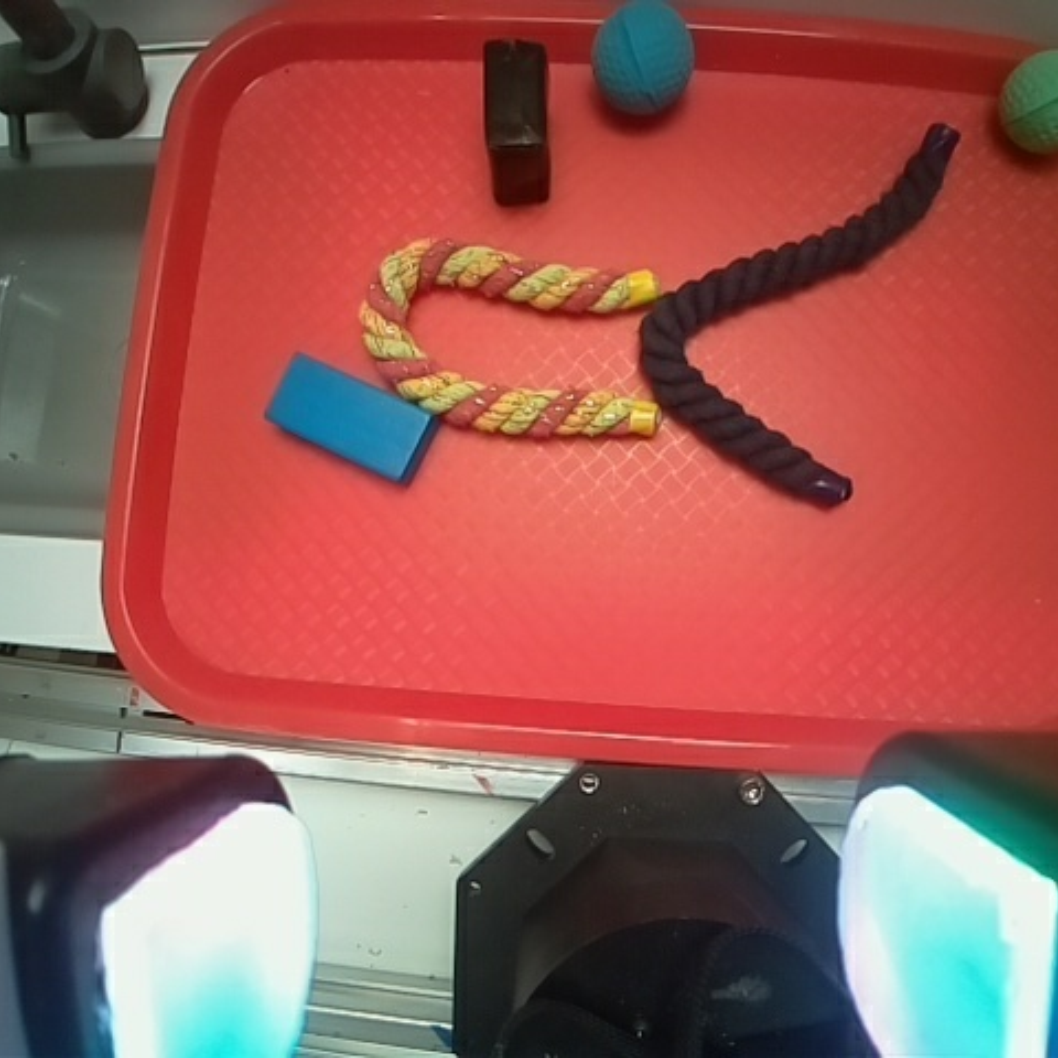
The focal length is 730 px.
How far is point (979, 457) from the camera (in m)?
0.284
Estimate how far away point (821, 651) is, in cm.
27.8
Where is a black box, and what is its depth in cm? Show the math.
Position in the image: (519, 122)
Endpoints: (486, 123), (548, 122)
Size in pixels = √((548 − 486)² + (123 − 122)²) = 62 px
Physical size ≈ 2.3 cm
Distance from the camera = focal length × physical size / size in pixels = 730 × 2.3 / 62 = 27.1 cm
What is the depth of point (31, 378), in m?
0.327
